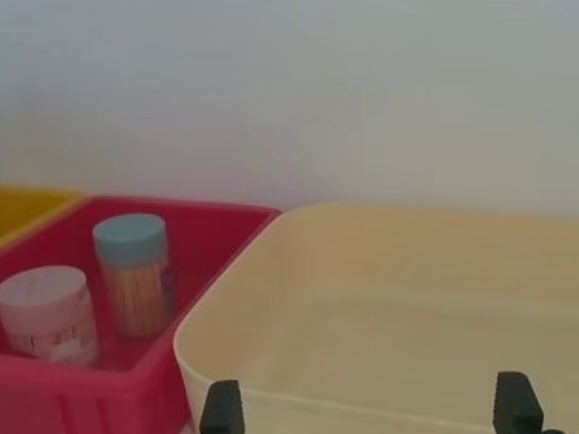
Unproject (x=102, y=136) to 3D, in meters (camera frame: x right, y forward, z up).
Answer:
(-0.171, 0.580, 0.073)

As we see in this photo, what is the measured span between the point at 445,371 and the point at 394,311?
7.7 cm

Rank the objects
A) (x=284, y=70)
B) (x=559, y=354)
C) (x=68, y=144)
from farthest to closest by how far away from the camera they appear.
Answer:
(x=68, y=144), (x=284, y=70), (x=559, y=354)

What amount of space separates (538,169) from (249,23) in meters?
0.252

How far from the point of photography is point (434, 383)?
1.301 ft

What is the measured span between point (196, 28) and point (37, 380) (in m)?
0.309

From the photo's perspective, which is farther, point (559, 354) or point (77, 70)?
point (77, 70)

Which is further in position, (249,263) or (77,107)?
(77,107)

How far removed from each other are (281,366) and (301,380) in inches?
0.80

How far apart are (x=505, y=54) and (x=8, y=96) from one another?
1.466 feet

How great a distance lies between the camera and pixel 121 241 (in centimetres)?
42.1

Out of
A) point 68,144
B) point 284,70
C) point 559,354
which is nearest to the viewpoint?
point 559,354

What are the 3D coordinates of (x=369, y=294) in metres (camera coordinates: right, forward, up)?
(0.066, 0.492, -0.064)

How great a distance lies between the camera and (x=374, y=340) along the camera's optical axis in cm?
44.1

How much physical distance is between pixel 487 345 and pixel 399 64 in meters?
0.220

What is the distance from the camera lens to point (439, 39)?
0.445 meters

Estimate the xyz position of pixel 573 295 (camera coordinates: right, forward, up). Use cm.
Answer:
(21.8, 44.6, -6.0)

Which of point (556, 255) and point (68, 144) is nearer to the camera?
point (556, 255)

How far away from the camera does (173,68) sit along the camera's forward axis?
52.8 centimetres

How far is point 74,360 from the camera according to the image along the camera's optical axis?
0.350 meters

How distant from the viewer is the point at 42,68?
57.0 cm

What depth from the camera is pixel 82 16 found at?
0.536 metres

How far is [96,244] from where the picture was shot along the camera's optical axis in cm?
43.0
